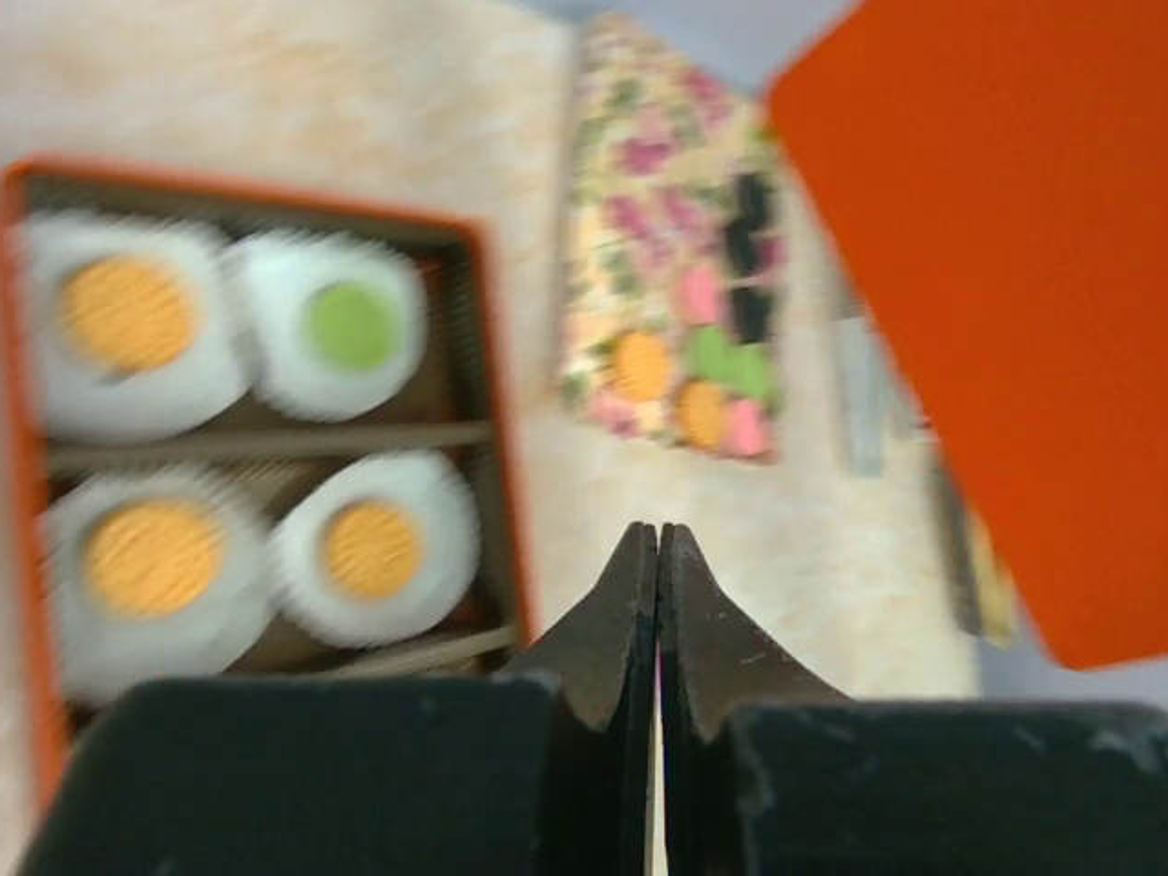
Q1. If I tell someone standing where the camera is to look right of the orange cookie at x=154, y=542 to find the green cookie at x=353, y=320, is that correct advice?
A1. Yes.

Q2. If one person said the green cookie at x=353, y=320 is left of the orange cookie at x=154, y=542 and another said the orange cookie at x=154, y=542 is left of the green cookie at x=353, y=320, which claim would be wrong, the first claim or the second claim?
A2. The first claim.

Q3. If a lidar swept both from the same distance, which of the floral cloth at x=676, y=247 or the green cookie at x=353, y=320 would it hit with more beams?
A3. The floral cloth.

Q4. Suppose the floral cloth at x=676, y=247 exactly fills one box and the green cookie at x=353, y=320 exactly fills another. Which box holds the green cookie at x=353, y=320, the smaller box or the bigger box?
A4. The smaller box.

